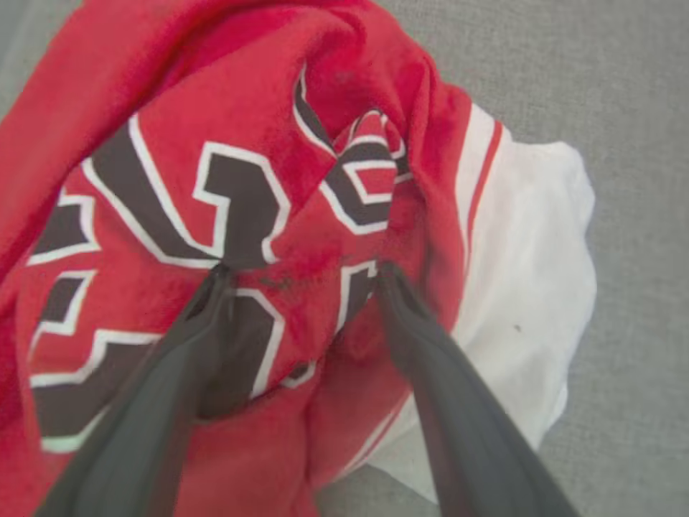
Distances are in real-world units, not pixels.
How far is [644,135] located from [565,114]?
0.04 m

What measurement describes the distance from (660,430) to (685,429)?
0.039ft

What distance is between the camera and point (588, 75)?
0.18 meters

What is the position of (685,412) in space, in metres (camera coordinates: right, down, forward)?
(0.145, 0.065, 0.153)

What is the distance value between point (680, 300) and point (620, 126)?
87 millimetres

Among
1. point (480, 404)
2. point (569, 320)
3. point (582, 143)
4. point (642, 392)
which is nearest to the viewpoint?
point (480, 404)

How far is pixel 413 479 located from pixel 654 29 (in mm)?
270

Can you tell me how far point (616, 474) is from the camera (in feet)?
0.48

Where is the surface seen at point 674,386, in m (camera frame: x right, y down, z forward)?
(0.141, 0.055, 0.154)

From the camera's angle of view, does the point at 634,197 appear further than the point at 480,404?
Yes

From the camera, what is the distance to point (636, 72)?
0.19m

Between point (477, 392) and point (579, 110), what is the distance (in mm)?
174

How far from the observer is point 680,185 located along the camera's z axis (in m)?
0.17

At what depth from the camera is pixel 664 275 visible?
0.532 feet

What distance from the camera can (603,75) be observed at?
0.18m

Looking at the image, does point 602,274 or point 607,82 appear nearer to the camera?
point 602,274

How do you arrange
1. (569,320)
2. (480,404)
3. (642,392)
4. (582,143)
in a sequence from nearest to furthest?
1. (480,404)
2. (569,320)
3. (642,392)
4. (582,143)

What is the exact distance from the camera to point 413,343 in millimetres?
79

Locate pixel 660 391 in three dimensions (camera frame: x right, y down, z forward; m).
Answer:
(0.134, 0.056, 0.153)

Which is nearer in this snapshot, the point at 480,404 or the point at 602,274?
the point at 480,404

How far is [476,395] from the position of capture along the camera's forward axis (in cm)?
6.7

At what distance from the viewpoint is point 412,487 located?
0.467 ft

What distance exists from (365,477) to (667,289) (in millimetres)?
156
